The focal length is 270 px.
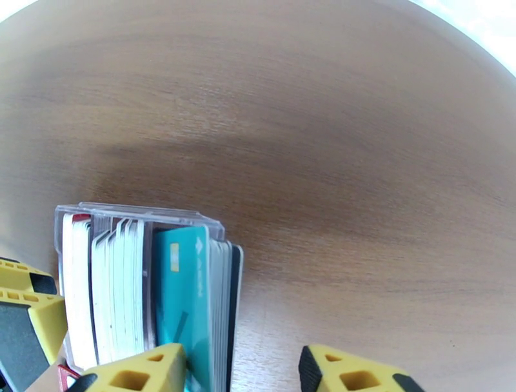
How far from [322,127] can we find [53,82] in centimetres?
22.8

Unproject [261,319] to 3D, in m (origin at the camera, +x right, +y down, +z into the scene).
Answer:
(0.005, 0.067, 0.165)

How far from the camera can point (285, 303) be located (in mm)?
165

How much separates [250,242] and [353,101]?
11.5cm

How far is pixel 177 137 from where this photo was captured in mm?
164

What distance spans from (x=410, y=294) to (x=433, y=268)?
0.03 meters

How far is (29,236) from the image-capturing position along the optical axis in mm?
167

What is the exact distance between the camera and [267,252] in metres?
0.16

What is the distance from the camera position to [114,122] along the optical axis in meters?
0.16

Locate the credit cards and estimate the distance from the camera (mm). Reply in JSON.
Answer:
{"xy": [116, 283], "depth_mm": 98}

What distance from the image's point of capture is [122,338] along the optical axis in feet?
0.32

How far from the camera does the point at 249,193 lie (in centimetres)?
16.4

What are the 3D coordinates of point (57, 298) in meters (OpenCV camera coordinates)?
(-0.107, 0.046, 0.113)

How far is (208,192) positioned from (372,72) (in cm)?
14.4

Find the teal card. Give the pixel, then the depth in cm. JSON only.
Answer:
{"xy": [187, 290], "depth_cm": 9.2}

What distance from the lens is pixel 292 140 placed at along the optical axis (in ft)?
0.53
